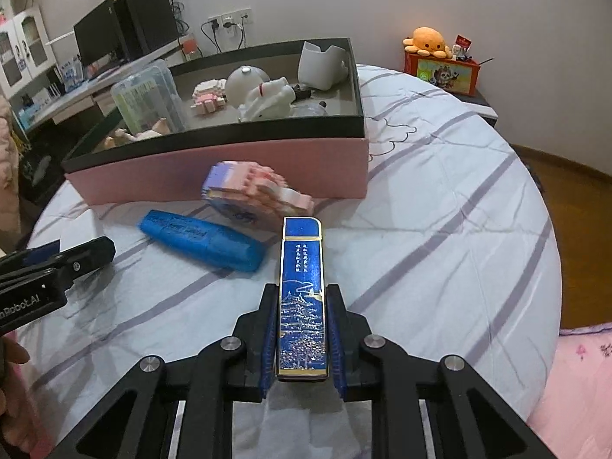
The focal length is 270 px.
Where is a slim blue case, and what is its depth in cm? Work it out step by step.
Position in the image: (303, 276)
Endpoints: (279, 299), (324, 298)
Apparent size = sqrt((324 - 279)^2 + (299 - 298)^2) = 45 px
Physical size ≈ 1.8 cm
Distance = focal length * physical size / apparent size = 270 * 1.8 / 45 = 10.8 cm
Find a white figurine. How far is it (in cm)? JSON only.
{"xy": [257, 96], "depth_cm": 19.9}
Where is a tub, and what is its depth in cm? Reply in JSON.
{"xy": [149, 98], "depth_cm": 21.1}
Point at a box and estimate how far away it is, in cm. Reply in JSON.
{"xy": [305, 164], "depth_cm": 15.7}
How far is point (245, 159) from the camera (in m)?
0.16
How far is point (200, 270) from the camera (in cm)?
15.3
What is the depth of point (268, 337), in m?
0.08
